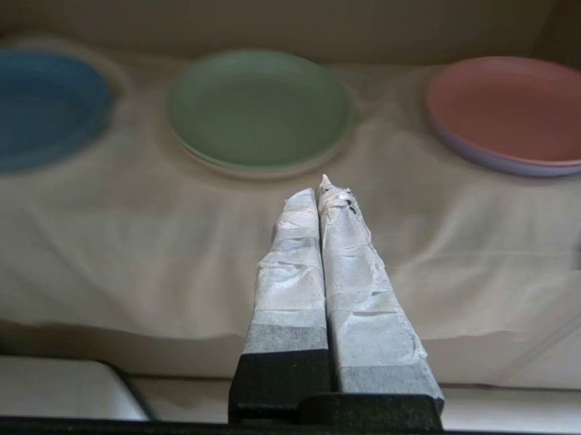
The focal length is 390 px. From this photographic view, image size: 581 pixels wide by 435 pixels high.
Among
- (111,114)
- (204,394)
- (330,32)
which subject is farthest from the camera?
(204,394)

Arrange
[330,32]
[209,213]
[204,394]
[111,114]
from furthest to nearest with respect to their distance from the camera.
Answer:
[204,394] → [330,32] → [111,114] → [209,213]

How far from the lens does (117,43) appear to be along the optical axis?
55.8 cm

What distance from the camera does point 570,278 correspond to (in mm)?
432

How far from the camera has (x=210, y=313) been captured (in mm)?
408

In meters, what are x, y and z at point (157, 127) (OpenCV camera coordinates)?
(-0.142, -0.097, 0.413)

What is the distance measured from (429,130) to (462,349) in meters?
0.369

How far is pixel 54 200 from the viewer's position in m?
0.357

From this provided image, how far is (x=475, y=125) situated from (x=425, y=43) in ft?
0.673

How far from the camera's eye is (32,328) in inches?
19.36

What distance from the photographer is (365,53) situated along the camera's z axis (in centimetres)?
56.7

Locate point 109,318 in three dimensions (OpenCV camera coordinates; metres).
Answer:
(-0.204, 0.114, 0.434)

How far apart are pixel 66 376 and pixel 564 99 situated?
2.257 ft

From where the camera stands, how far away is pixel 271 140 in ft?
1.332

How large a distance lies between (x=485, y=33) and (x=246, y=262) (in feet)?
1.541

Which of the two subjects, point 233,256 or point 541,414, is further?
point 541,414

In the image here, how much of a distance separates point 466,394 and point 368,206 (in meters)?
0.543

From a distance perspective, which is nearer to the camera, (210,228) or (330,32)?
(210,228)

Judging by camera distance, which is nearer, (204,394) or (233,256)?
(233,256)

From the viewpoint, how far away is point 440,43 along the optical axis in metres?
0.555

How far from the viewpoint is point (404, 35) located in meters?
0.549

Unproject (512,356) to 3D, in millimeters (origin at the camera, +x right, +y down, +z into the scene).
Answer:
(353, 220, 617)

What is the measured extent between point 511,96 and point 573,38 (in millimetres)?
145
